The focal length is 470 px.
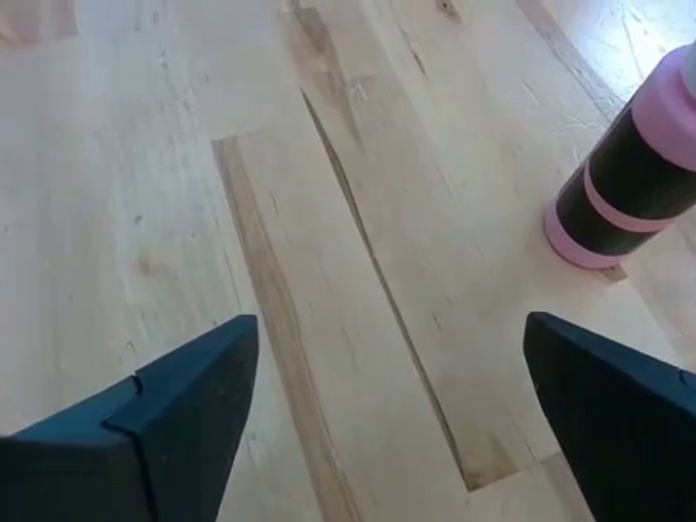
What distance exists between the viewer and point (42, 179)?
187 mm

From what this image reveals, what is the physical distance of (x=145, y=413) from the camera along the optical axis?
64mm

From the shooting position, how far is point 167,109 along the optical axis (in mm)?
202

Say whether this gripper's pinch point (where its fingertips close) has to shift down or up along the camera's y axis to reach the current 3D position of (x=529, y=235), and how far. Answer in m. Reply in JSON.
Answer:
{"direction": "up", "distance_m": 0.027}

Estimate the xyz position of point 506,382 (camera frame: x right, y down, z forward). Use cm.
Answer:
(5.3, 4.0, 15.6)

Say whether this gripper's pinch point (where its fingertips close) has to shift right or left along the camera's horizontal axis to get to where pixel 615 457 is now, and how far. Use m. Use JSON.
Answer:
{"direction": "right", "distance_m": 0.031}

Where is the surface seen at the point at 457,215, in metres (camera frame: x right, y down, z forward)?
(0.042, -0.018, 0.182)

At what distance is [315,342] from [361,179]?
0.224ft

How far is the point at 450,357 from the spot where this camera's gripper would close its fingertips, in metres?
0.057

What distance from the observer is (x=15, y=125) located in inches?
7.78

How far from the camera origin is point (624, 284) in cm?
17.1

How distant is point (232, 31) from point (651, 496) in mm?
232

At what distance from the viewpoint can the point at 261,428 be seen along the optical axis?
0.150 metres

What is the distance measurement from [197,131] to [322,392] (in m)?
0.119

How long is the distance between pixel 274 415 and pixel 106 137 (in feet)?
0.438

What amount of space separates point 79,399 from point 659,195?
0.607ft

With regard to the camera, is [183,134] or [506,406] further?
[183,134]

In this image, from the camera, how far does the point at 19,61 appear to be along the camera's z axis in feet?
0.695

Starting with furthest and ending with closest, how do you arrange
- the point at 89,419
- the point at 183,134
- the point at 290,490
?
the point at 183,134
the point at 290,490
the point at 89,419

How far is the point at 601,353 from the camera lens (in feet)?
0.267

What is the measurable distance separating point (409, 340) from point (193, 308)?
0.076 metres

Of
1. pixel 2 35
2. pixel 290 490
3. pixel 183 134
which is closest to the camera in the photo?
pixel 290 490

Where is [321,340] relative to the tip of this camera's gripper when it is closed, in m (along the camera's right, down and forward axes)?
(-0.022, 0.009, 0.053)

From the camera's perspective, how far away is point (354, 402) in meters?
0.153

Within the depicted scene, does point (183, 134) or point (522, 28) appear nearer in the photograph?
point (183, 134)

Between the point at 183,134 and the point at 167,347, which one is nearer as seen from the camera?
the point at 167,347

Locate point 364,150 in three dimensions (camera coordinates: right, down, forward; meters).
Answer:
(0.007, -0.046, 0.194)
